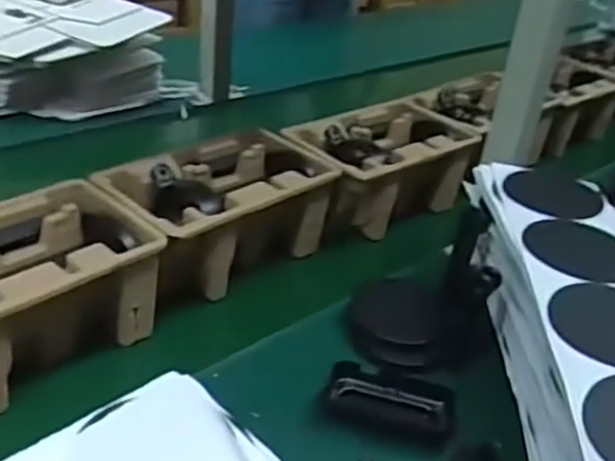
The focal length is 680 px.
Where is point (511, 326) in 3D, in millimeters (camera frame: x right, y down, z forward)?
(184, 87, 606)

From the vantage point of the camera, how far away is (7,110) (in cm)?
101.0

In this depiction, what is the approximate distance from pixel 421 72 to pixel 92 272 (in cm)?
115.6

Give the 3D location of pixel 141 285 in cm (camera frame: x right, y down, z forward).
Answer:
(-14.6, 4.9, 59.8)

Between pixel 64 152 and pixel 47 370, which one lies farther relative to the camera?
pixel 64 152

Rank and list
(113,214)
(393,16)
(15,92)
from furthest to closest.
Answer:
1. (393,16)
2. (15,92)
3. (113,214)

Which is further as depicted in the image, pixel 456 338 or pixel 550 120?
pixel 550 120

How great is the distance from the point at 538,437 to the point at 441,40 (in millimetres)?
1305

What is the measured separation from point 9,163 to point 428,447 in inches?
30.77

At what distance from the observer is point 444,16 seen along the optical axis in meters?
1.655

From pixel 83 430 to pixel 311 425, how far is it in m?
0.211

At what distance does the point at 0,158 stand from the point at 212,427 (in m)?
0.763

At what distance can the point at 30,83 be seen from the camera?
100.0 centimetres

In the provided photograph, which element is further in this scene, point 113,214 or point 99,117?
point 99,117

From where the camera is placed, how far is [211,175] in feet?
2.416

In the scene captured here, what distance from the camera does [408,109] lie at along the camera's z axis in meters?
0.927

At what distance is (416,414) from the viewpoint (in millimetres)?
564

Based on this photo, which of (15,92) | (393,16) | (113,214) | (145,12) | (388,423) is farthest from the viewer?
(393,16)

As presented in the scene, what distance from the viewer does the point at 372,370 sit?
587mm

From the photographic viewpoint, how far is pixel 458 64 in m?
1.526

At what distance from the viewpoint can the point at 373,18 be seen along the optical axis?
1.740 m

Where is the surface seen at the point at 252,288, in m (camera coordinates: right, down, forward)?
(-0.059, 0.063, 0.732)

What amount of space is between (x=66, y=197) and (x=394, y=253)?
395mm
